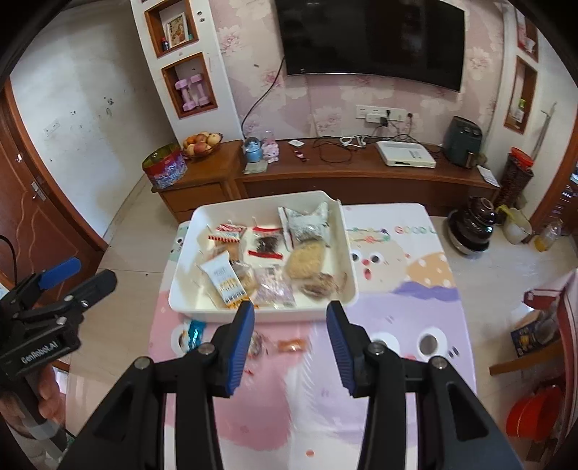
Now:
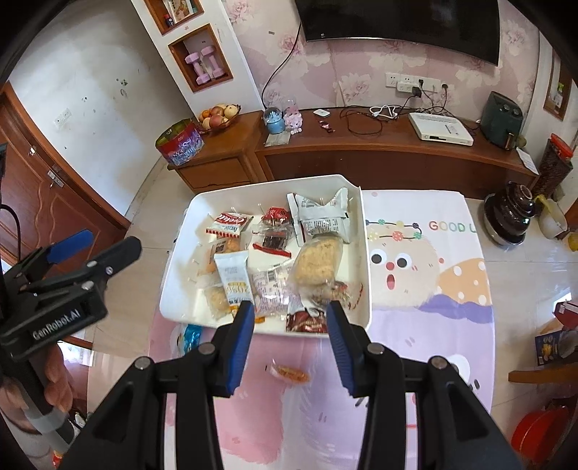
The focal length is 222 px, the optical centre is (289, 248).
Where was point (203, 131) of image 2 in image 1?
[186, 157]
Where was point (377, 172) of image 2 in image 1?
[347, 198]
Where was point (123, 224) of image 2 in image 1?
[100, 246]
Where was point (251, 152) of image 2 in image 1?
[231, 179]
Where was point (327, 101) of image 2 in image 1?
[301, 132]
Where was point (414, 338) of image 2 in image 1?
[393, 316]
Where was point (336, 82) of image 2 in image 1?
[311, 115]
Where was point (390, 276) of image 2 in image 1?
[366, 269]
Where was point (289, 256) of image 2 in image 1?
[281, 258]
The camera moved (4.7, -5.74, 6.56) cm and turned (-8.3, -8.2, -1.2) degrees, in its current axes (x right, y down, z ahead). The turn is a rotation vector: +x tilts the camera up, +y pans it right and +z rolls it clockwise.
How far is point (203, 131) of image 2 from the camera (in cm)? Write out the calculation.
Same point in image 1: (186, 157)
Lens distortion: too large to triangulate
Estimated depth ≈ 103.3 cm
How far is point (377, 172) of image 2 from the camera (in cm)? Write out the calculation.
Same point in image 1: (347, 198)
Lens distortion: too large to triangulate
Estimated depth ≈ 105.2 cm
